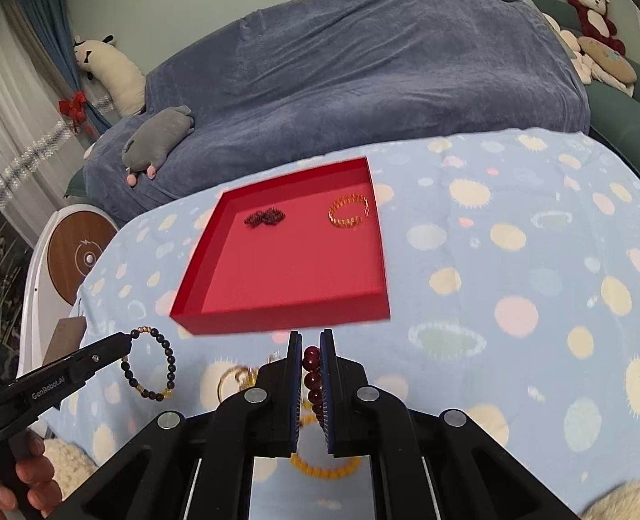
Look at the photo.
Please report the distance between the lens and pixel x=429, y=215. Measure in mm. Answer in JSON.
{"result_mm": 339}
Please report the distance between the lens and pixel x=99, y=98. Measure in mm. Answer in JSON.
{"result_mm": 1268}
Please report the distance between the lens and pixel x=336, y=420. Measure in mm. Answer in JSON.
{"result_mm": 65}
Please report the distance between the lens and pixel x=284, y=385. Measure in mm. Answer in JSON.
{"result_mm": 80}
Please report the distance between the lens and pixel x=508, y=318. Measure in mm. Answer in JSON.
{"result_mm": 219}
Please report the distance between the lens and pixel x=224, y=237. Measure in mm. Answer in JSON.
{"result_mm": 425}
